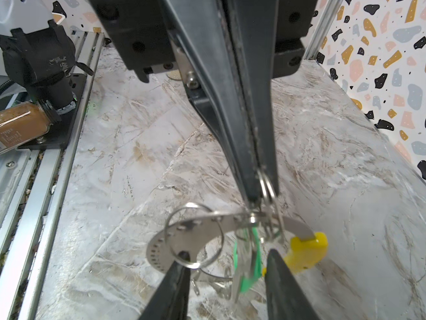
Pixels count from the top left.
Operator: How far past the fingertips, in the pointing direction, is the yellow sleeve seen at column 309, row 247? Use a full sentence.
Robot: Moving straight along its axis, the tool tip reaches the level of the yellow sleeve seen at column 309, row 247 after 0.006 m.
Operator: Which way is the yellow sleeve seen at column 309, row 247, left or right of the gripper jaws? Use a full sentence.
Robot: To grasp the yellow sleeve seen at column 309, row 247, the jaws have to slide right.
